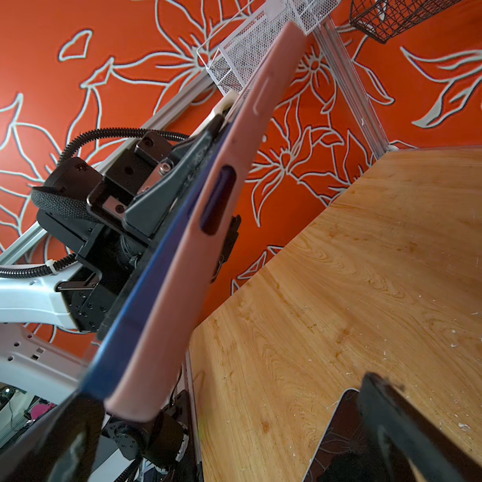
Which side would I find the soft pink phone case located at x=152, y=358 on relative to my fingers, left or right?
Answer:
Confirmed: left.
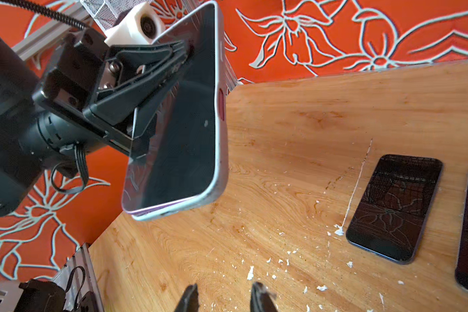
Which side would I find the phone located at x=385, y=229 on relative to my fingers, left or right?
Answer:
Confirmed: right.
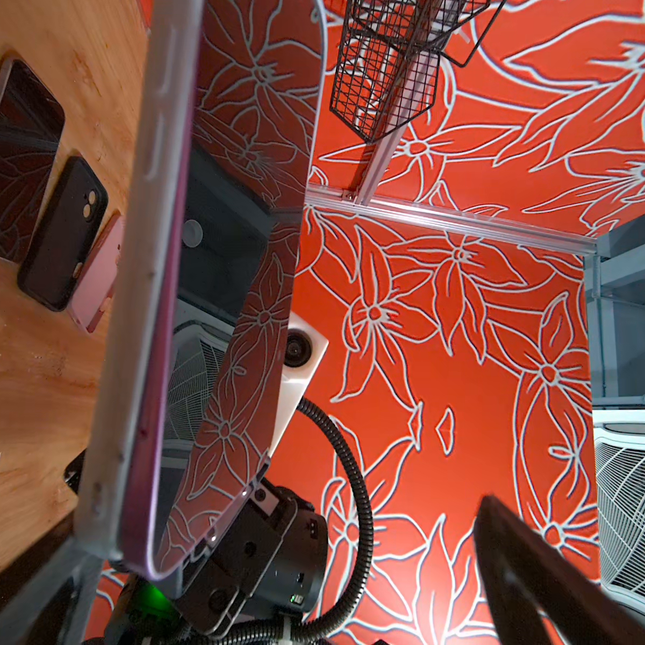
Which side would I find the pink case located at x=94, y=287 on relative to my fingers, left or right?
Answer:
Confirmed: left.
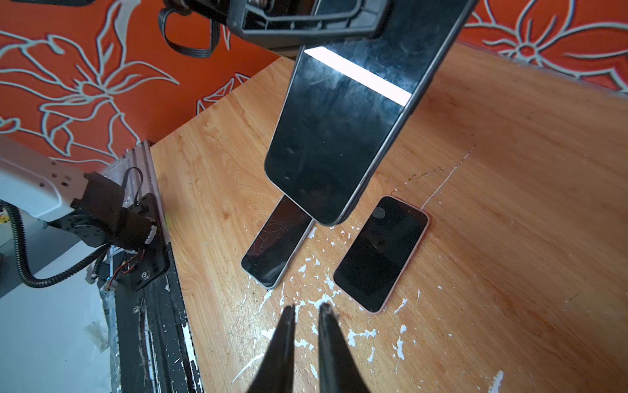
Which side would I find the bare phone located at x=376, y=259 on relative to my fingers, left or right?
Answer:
Confirmed: right.
